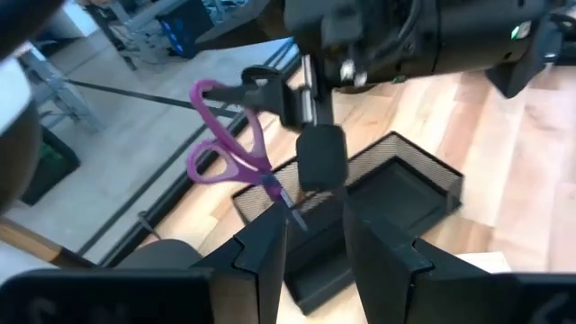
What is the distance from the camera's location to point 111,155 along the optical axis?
7.472 feet

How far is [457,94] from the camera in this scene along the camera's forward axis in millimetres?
436

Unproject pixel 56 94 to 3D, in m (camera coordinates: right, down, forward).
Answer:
(-1.987, -0.592, 2.448)

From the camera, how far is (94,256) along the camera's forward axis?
5.204 ft

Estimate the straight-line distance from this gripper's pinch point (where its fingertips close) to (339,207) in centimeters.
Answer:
22.0

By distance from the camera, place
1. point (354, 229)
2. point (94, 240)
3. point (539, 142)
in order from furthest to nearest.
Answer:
1. point (94, 240)
2. point (539, 142)
3. point (354, 229)

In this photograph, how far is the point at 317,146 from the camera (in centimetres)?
16.7

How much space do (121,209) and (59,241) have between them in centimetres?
41.7

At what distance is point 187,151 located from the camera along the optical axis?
2003mm

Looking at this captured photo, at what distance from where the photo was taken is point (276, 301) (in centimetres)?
8.4

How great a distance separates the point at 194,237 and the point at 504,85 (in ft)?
1.244

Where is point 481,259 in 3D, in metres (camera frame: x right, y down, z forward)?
(0.182, 0.090, 0.274)

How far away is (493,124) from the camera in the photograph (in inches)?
14.94

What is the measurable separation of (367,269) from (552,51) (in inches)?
20.15

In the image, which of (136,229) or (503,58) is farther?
(136,229)

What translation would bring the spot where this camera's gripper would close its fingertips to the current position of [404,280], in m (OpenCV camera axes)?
(0.014, 0.005, -0.049)

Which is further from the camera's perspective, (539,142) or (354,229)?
(539,142)

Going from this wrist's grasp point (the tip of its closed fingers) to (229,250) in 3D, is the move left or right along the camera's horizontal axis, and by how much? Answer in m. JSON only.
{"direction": "left", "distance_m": 0.024}

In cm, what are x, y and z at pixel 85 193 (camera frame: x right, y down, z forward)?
(-143.4, 20.0, 202.8)

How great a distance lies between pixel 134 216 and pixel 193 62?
1917 mm

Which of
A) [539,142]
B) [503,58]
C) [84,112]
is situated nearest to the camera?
[503,58]

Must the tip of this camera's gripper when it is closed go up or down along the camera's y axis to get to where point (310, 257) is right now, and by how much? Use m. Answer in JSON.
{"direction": "down", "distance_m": 0.083}

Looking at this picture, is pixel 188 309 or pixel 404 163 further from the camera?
pixel 404 163

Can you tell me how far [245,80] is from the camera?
2.036 feet

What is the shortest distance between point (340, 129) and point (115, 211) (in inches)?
78.79

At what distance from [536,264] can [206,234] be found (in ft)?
1.205

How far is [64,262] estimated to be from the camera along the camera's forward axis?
250 mm
